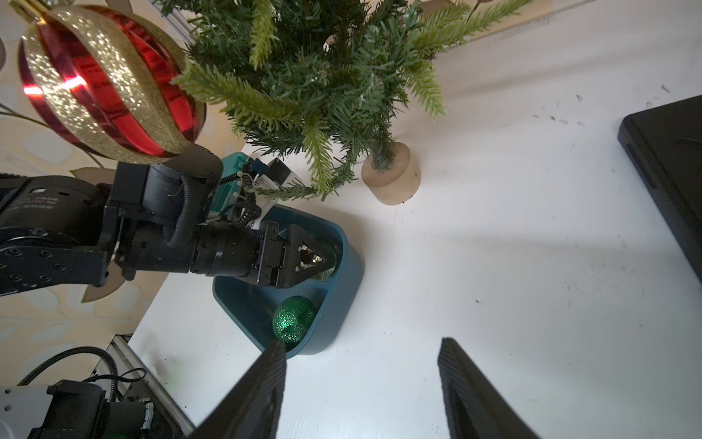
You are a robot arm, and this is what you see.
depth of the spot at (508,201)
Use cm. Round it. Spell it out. Twenty-nine centimetres
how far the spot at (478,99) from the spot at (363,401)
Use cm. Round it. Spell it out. Forty-two centimetres
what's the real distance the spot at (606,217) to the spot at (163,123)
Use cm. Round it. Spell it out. Thirty-seven centimetres
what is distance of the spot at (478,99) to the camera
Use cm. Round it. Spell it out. Thirty-nine centimetres
